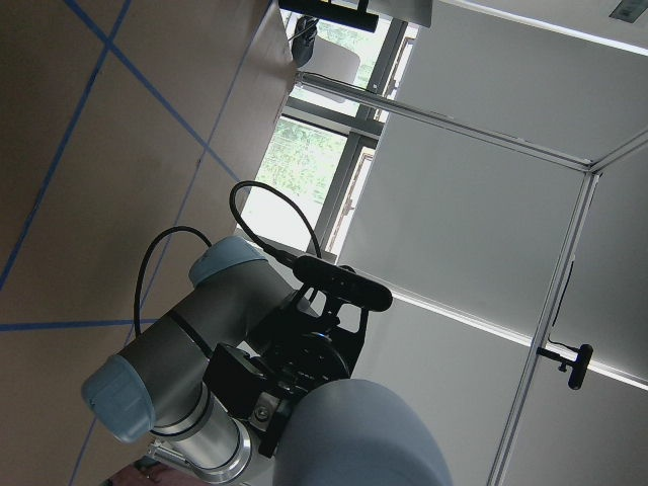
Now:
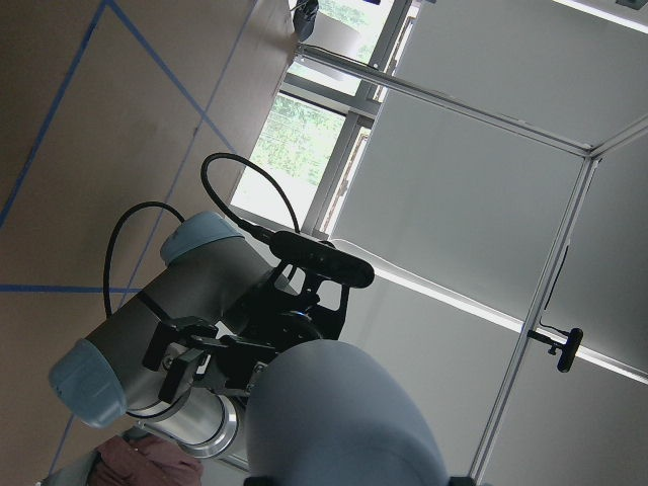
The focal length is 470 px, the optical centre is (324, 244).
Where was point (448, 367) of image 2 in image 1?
[459, 384]
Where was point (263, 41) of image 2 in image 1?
[263, 71]
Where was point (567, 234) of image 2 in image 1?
[571, 250]
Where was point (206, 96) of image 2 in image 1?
[207, 129]
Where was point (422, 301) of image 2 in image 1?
[431, 318]
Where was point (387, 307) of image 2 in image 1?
[395, 325]
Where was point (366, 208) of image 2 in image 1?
[370, 227]
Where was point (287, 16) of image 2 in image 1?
[285, 46]
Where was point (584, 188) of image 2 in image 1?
[587, 203]
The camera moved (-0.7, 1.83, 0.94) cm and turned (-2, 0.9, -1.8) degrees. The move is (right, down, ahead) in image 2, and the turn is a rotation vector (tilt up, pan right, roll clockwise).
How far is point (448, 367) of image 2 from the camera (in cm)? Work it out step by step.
In image 1: (459, 384)
Lens distortion: small
Without the rotation = (459, 384) rotated by (2, -0.9, 1.8) degrees = (446, 370)
Disparity in y = 370 - 367 = 3 px, too small to triangulate
Depth by eye ~ 225.4 cm
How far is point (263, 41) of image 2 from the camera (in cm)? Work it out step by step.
In image 1: (263, 71)
Lens distortion: small
Without the rotation = (263, 71) rotated by (2, -0.9, 1.8) degrees = (260, 50)
Disparity in y = 50 - 41 = 9 px, too small to triangulate
Depth by eye ~ 113.9 cm
